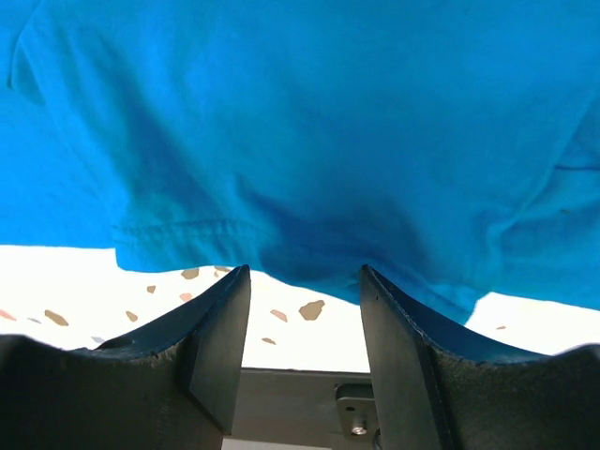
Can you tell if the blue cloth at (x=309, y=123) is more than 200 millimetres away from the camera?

No

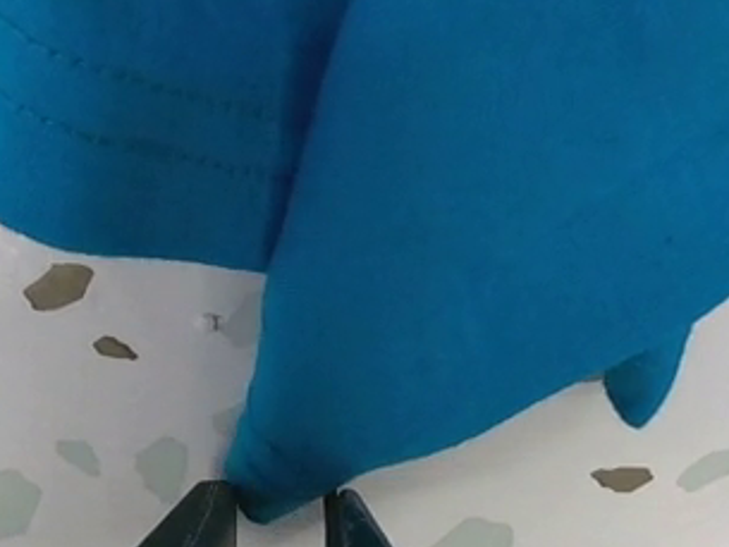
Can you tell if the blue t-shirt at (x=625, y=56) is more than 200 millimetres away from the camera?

No

